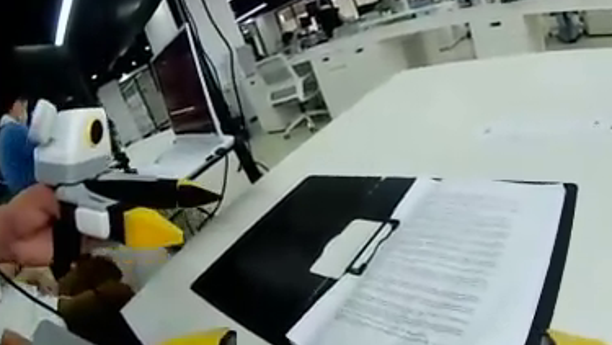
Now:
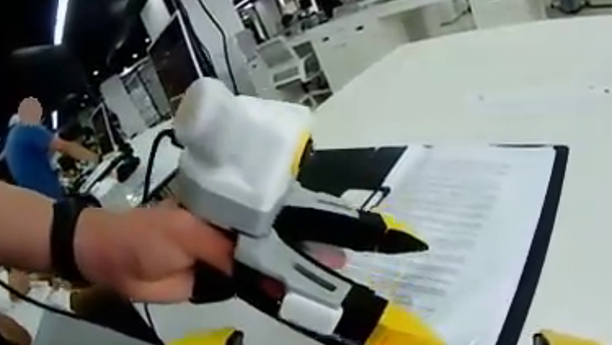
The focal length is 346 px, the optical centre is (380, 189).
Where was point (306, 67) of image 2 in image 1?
[304, 87]
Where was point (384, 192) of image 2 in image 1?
[393, 224]
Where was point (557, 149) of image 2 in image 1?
[566, 187]
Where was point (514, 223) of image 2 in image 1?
[527, 261]
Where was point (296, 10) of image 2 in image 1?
[296, 28]
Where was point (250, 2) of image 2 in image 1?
[251, 17]
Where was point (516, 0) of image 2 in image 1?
[517, 29]
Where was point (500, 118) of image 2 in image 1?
[507, 152]
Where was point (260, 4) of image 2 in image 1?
[260, 19]
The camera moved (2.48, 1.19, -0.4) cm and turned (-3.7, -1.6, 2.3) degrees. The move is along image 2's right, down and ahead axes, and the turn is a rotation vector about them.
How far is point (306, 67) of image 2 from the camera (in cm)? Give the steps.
Match in image 1: (304, 87)
Lens distortion: too large to triangulate
Estimated depth ≈ 321.1 cm
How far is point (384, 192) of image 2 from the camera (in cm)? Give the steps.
Match in image 1: (393, 224)
Lens distortion: small
Corrected for the turn = (393, 224) rotated by (3.7, 1.6, -2.3) degrees = (404, 201)
Disparity in x = 404 - 384 = 20 px
Pixels from centre = 404 - 380 = 24 px
Depth = (focal length * move right - pixels from centre * move ahead) / disparity = (346 * 2.48 - 24 * (-0.4)) / 20 = (858.08 - (-9.6)) / 20 = 867.68 / 20 = 43.4 cm
